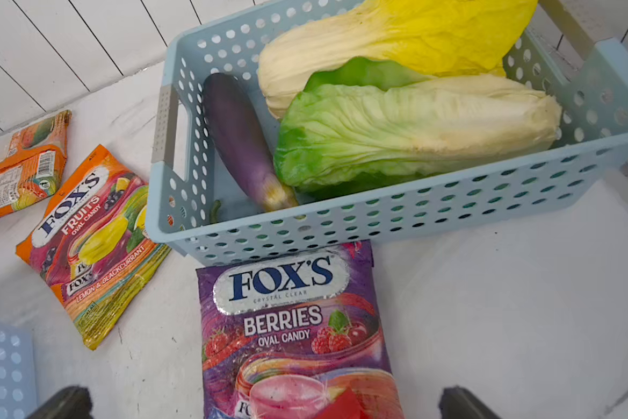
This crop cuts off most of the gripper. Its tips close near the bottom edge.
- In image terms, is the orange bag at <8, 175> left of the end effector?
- yes
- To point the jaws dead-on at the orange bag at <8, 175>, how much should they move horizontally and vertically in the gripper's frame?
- left 0.302m and down 0.075m
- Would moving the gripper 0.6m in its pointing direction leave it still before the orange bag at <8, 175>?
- no
